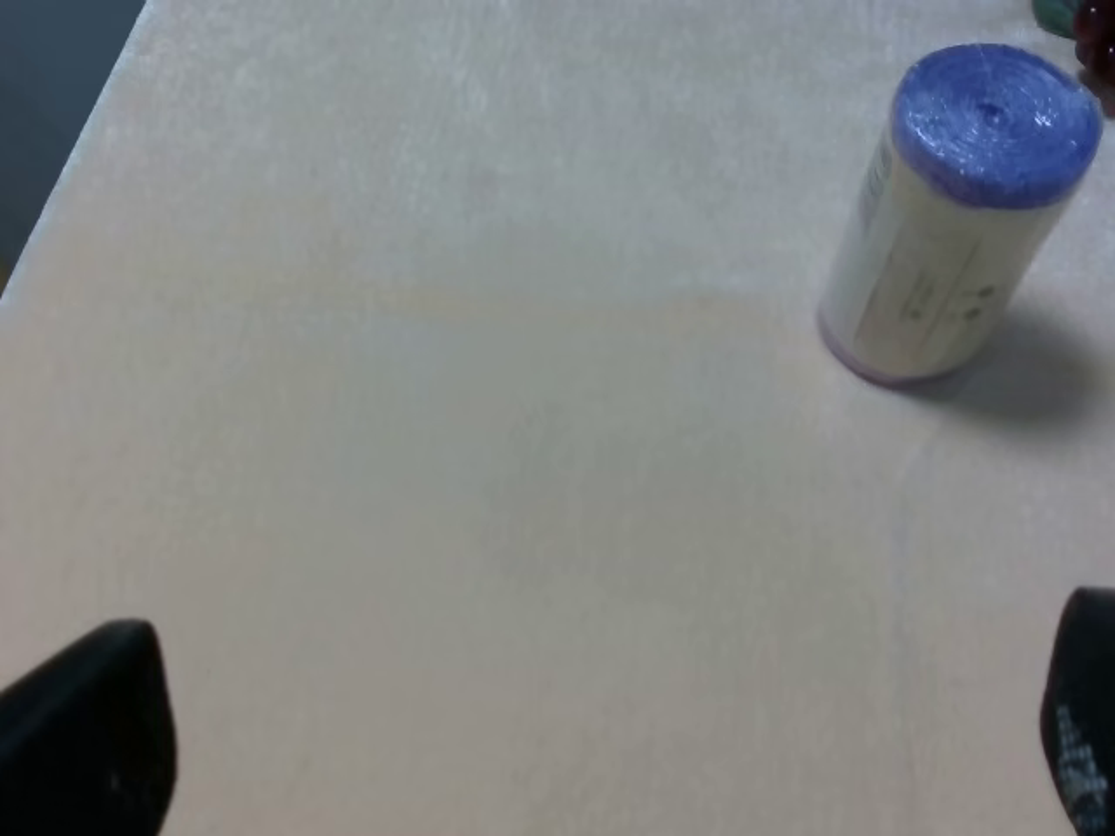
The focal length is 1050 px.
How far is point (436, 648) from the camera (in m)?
0.339
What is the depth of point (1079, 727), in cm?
9.4
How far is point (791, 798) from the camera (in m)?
0.313
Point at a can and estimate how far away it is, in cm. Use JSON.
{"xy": [960, 209], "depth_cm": 32.9}
